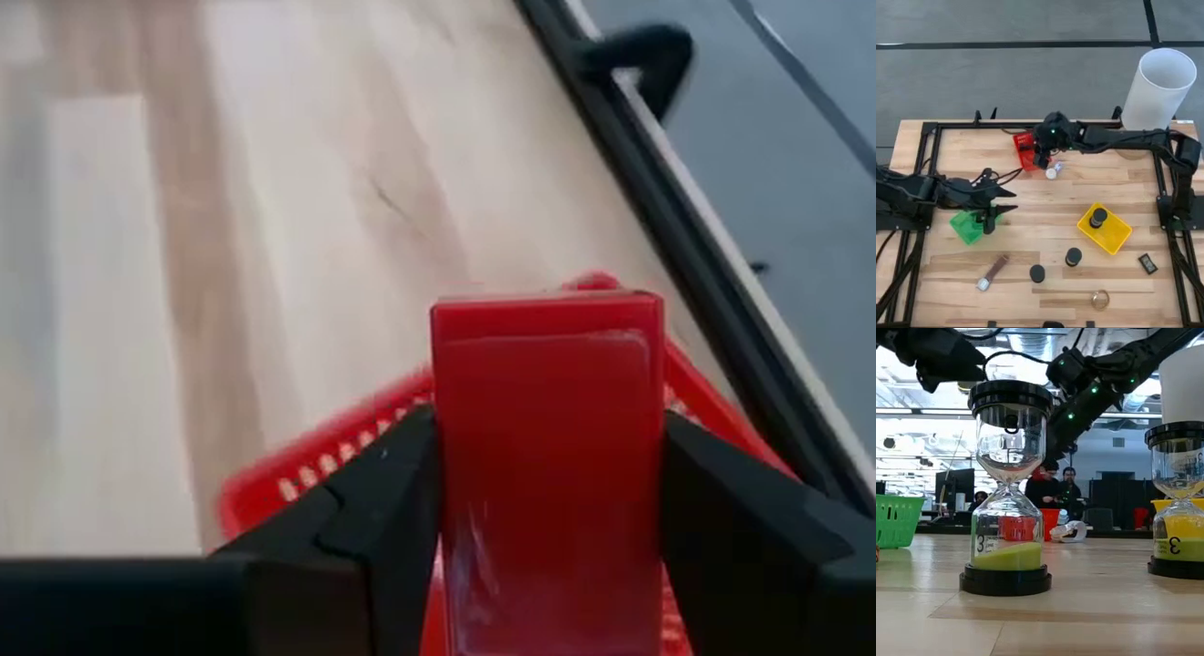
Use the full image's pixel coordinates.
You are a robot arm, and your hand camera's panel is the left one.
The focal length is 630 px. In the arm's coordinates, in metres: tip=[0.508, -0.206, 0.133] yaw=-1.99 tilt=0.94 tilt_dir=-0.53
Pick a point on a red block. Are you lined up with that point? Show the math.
Red block: at (547, 461)
Going straight down, the gripper lands at: (545, 431)
Gap right in the picture ≈ -0.003 m
Gap up in the picture ≈ -0.010 m
Picture right, in the arm's axes = (cos(yaw), sin(yaw)) = (cos(-1.99), sin(-1.99)) = (-0.407, -0.913)
Picture up, in the arm's axes = (-sin(yaw), cos(yaw)) = (0.913, -0.407)
Move = gap right · picture right + gap up · picture up = -0.003 · (-0.407, -0.913) + (-0.010) · (0.913, -0.407) = (-0.008, 0.007) m
Goal = tip + move = (0.508, -0.206) + (-0.008, 0.007) = (0.500, -0.199) m
Distance to move = √((-0.008)² + 0.007²) = 0.011 m
Lined up (within 0.02 m)? 0.011 < 0.02, so yes
